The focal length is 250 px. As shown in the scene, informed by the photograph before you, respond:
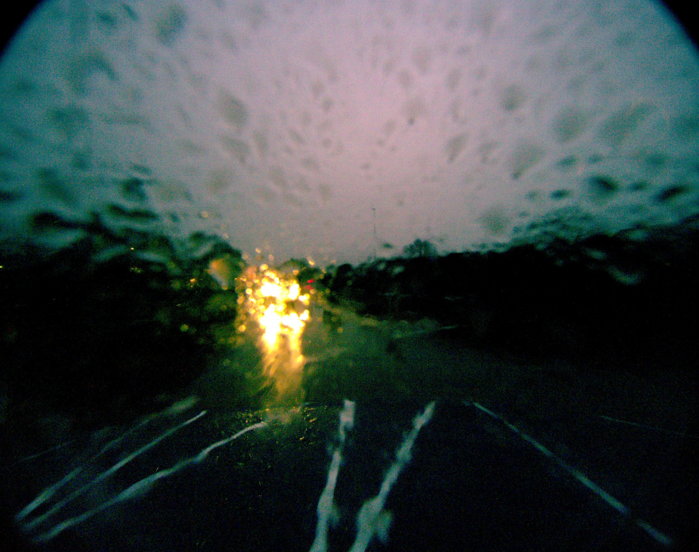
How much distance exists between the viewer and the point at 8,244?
39.9 ft

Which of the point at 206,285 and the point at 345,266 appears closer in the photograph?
the point at 206,285

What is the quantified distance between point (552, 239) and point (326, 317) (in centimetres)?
4453

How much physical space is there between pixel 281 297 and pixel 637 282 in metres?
17.4

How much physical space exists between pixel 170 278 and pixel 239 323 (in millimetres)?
10758

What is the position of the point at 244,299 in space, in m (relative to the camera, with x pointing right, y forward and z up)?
(-8.54, 19.62, -1.63)

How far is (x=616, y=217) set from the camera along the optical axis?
104ft

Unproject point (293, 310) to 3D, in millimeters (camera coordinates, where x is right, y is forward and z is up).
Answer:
(-3215, 13713, -1755)

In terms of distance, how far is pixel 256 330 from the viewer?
8026 mm

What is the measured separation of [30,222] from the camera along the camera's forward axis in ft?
45.7

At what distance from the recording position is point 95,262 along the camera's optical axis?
14.8 metres

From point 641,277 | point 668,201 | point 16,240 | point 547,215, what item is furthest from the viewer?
point 547,215

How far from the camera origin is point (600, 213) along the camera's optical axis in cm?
3134

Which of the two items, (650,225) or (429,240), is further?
(429,240)

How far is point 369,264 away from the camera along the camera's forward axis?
2843cm

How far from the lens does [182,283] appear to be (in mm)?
16011

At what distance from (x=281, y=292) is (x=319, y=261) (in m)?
36.5

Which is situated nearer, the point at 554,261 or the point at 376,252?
the point at 554,261

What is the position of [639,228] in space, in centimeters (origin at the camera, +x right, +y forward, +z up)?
(5112, 4351, 896)

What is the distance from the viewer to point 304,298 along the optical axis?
18534 mm

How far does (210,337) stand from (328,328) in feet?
29.5

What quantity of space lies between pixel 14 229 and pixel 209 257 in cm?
1559

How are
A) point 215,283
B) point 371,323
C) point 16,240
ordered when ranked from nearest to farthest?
point 371,323 < point 16,240 < point 215,283
